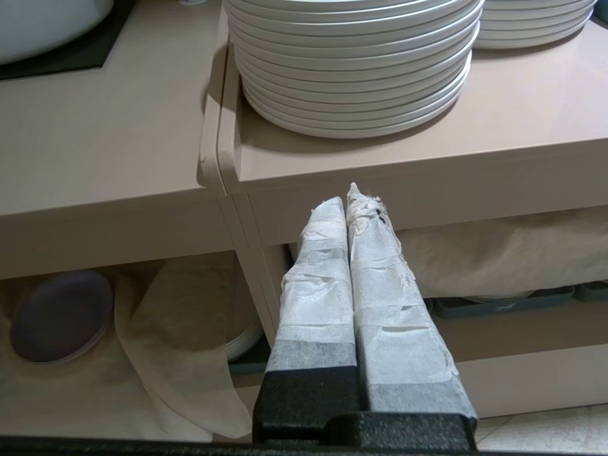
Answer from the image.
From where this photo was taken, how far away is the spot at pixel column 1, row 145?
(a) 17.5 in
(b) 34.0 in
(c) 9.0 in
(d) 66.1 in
a

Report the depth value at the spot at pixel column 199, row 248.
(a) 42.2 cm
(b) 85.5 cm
a

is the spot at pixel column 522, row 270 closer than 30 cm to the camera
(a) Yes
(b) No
b

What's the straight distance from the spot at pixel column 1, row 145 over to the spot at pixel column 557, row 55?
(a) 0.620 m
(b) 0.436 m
a

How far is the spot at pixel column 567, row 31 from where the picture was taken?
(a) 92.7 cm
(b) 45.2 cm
b

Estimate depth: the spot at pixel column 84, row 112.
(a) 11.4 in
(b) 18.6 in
b

